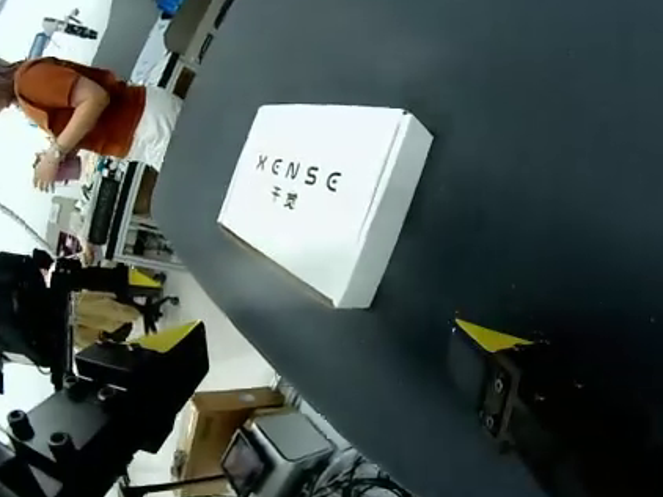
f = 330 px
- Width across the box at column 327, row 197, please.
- 0.135 m.
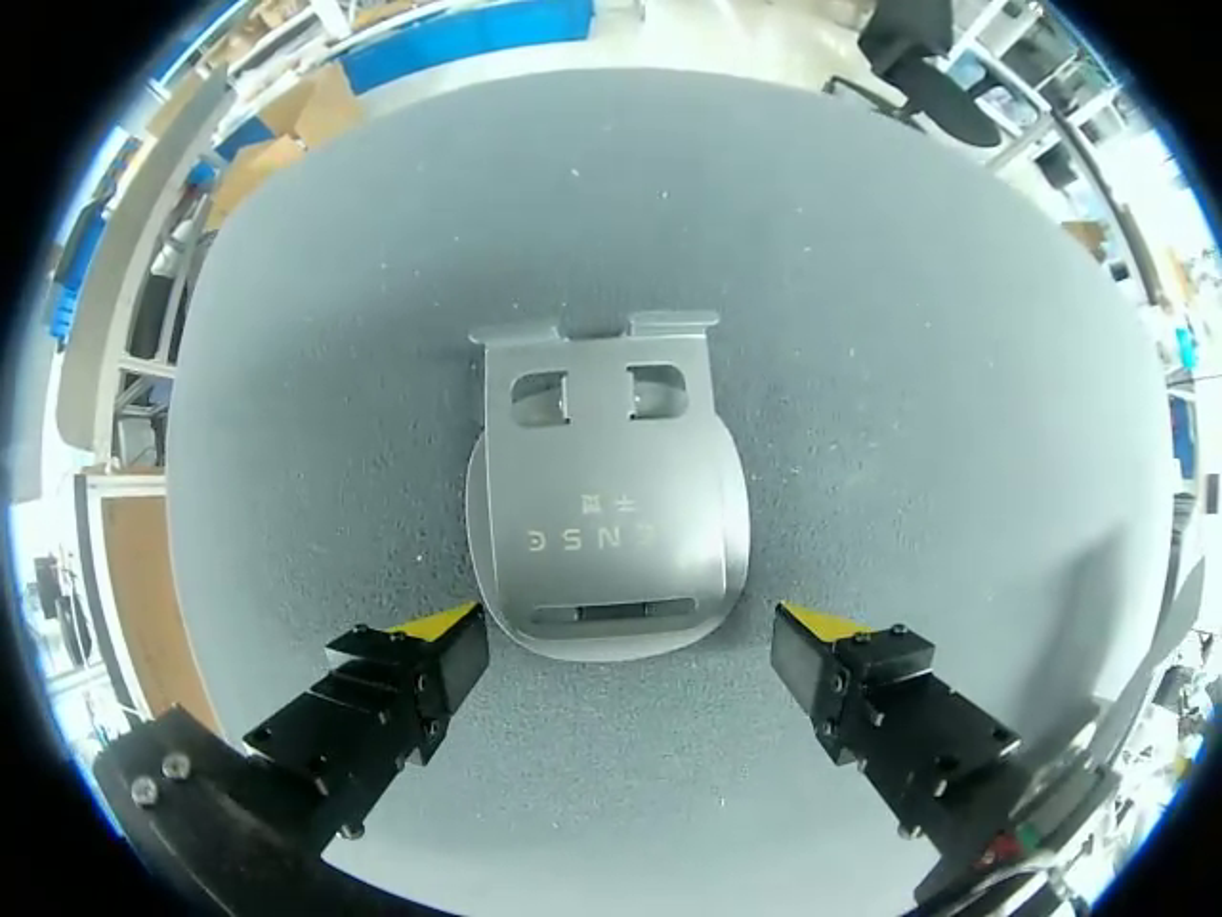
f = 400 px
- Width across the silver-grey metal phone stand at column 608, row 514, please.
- 0.085 m.
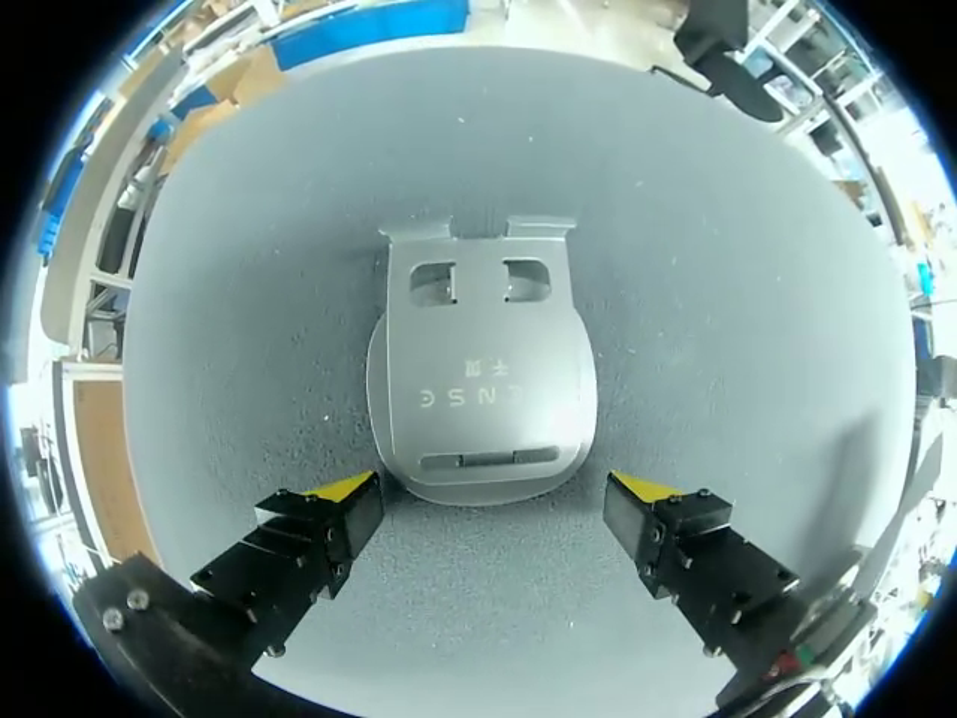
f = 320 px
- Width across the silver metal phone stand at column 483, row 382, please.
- 0.085 m.
